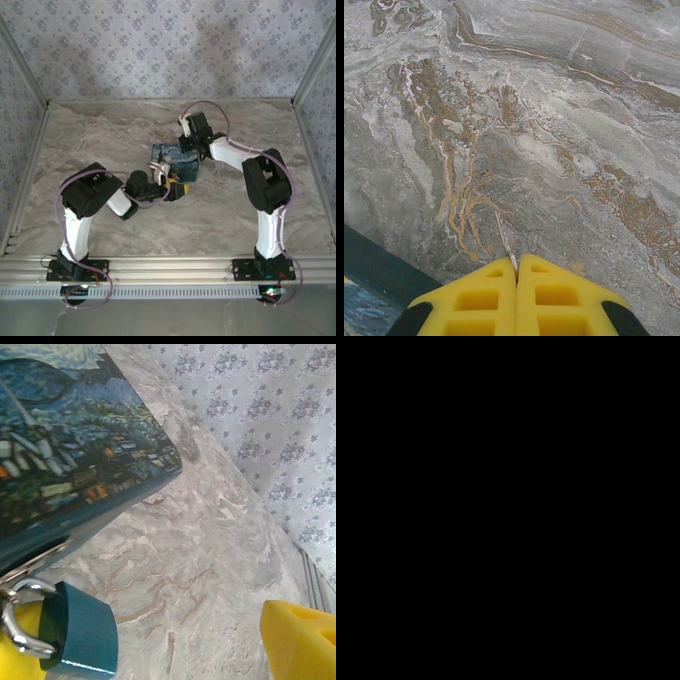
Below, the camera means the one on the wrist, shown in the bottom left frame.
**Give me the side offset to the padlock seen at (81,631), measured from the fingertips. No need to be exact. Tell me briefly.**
Estimate: 20 mm left.

